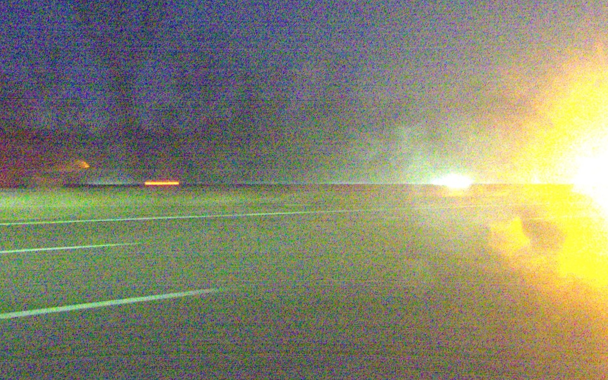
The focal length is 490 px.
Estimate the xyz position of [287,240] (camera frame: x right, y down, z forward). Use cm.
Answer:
(-34, 91, 922)

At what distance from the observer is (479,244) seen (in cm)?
951

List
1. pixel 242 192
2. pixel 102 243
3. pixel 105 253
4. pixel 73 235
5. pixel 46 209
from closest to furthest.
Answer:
pixel 105 253, pixel 102 243, pixel 73 235, pixel 46 209, pixel 242 192

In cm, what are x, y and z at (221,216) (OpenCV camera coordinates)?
(-219, 67, 1279)

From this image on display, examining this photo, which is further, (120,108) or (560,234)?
(120,108)

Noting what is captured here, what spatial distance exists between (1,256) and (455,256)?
716 cm

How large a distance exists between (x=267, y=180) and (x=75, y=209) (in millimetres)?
8359

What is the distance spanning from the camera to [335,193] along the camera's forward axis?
58.2 feet

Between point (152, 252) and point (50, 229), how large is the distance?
133 inches

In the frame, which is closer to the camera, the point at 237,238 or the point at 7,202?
the point at 237,238

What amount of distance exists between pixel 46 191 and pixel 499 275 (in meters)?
10.9

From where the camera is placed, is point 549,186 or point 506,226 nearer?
point 506,226

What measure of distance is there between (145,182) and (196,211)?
375cm

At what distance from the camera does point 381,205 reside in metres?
17.5

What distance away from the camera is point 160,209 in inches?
544

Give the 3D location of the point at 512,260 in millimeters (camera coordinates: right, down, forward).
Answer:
(3323, 1072, 8124)

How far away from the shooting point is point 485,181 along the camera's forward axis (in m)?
22.9

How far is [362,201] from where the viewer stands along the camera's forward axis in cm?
1836

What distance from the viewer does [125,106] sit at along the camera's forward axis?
61.7m

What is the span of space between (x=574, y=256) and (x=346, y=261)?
14.0ft

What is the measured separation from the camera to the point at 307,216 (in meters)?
13.0

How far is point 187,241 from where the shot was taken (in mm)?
8767

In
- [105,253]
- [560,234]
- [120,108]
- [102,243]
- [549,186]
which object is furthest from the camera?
[120,108]
